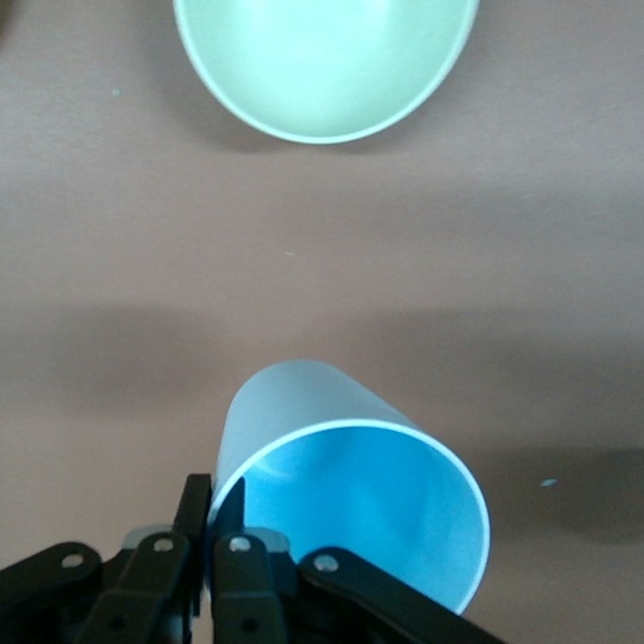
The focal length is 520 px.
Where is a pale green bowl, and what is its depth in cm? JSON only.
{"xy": [310, 70], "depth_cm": 28.0}
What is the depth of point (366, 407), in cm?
13.8
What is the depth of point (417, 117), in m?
0.30
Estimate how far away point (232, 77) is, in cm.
25.9
